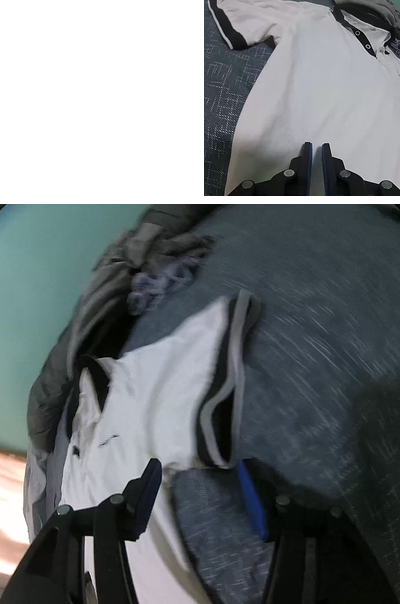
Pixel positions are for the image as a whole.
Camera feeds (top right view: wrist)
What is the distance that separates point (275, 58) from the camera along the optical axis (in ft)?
0.437

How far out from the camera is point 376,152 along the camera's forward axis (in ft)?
0.467

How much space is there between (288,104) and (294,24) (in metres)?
0.135

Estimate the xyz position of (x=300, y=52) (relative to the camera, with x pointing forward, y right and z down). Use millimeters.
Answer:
(162, -2, -56)

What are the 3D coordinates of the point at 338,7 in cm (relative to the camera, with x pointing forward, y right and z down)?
(32.8, 9.9, -27.0)

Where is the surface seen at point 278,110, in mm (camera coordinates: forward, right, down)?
(113, -19, 10)

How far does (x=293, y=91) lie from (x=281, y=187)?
8.7cm

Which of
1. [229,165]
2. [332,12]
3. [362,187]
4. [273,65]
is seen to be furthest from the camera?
[332,12]

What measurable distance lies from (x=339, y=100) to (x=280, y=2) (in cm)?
21.5

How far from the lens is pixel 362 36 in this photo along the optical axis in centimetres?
28.7

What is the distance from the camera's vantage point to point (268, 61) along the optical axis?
129 millimetres

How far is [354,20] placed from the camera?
0.353 metres

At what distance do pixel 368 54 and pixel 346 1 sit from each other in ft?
0.979

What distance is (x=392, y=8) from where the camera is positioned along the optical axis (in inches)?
18.35

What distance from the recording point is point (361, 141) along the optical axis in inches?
5.49

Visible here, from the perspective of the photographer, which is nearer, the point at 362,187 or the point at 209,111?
the point at 362,187

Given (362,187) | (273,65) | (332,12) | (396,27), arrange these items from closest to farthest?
(362,187)
(273,65)
(332,12)
(396,27)

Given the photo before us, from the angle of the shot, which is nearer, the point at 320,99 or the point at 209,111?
the point at 209,111

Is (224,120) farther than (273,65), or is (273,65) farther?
(273,65)

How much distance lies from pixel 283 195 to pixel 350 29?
1.147 feet

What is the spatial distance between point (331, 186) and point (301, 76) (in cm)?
10.9

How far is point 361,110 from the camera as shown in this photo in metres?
0.163

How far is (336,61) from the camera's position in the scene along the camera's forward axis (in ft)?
0.618
